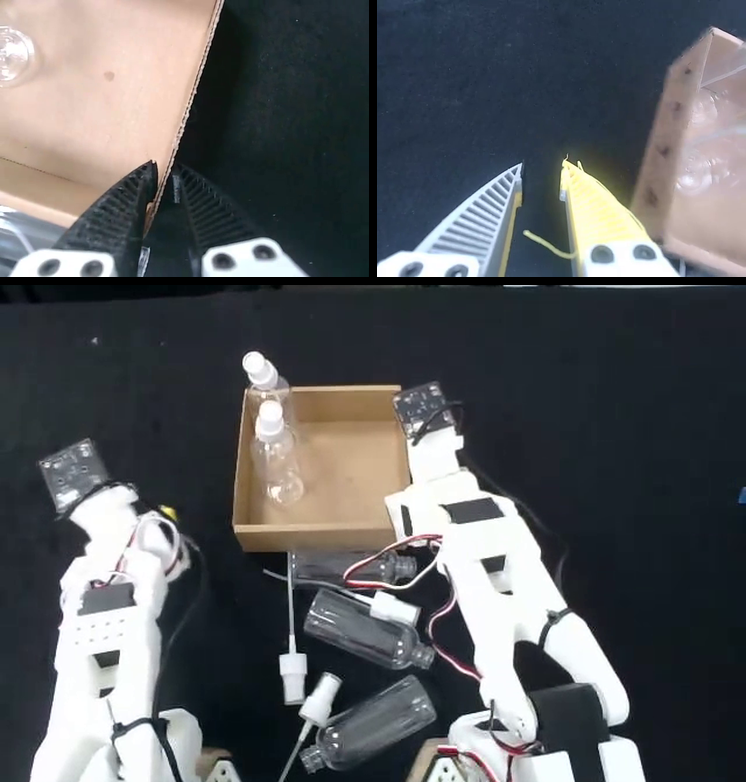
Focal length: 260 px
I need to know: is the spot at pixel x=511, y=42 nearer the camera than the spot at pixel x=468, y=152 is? no
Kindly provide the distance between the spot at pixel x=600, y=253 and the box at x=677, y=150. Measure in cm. 10.9
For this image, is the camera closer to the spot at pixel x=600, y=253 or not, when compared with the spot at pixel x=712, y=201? yes
